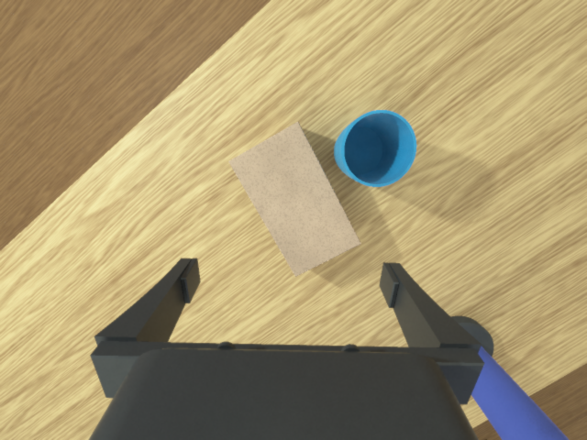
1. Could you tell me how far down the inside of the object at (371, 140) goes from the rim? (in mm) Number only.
86
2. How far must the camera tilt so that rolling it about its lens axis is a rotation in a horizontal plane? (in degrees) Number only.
13
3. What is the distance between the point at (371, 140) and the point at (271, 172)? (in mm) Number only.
135
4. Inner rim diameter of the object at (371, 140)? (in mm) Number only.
66
